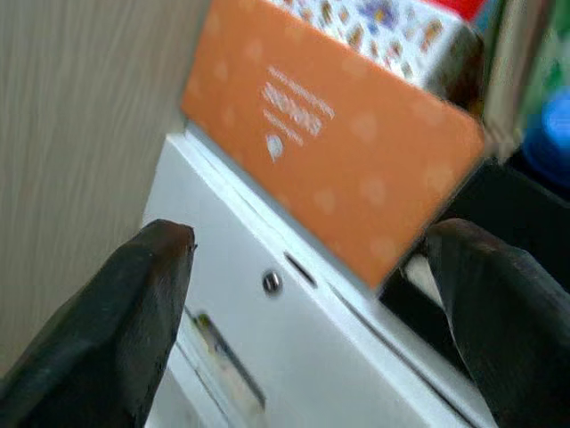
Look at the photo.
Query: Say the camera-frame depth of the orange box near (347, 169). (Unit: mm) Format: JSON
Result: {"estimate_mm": 249}
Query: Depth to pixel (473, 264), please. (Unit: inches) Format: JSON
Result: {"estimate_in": 3.1}
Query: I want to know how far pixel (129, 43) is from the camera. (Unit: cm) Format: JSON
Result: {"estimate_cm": 28.7}
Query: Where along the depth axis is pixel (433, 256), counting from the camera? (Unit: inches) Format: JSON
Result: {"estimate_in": 4.0}
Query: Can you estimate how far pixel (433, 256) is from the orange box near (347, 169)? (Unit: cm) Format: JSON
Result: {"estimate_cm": 15.4}
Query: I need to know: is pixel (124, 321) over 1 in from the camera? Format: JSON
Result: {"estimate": true}
